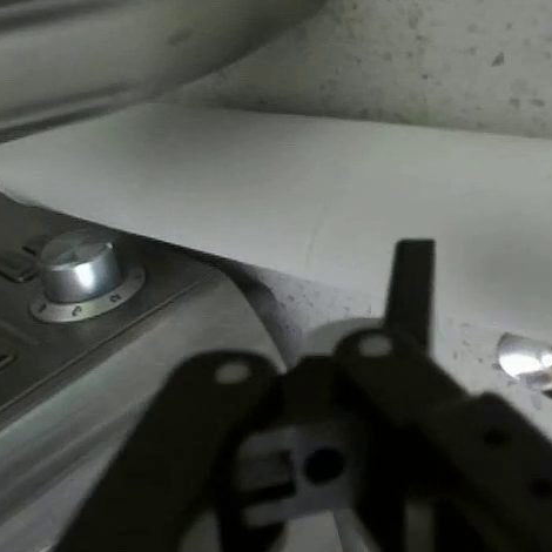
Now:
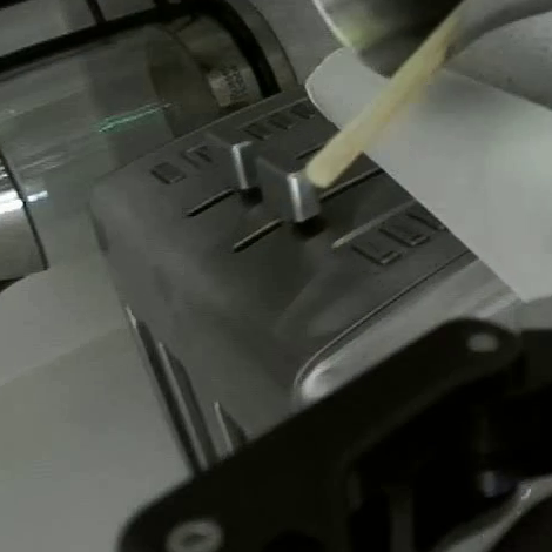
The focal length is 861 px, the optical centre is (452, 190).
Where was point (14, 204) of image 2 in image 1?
out of view
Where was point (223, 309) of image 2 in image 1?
out of view
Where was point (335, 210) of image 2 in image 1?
out of view
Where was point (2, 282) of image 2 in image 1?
out of view
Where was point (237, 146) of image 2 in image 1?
out of view
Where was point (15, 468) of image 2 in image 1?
out of view
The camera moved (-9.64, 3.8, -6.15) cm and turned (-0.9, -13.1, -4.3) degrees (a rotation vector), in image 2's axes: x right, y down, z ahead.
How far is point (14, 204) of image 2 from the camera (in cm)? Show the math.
Same point in image 1: out of view, so can't triangulate
Depth ≈ 57.5 cm
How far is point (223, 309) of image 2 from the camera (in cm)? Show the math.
Same point in image 1: out of view, so can't triangulate
Depth ≈ 32.6 cm
